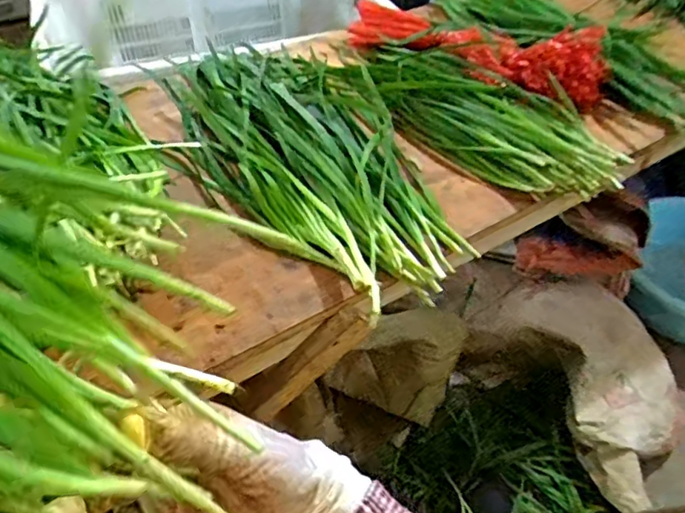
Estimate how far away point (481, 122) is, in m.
0.654
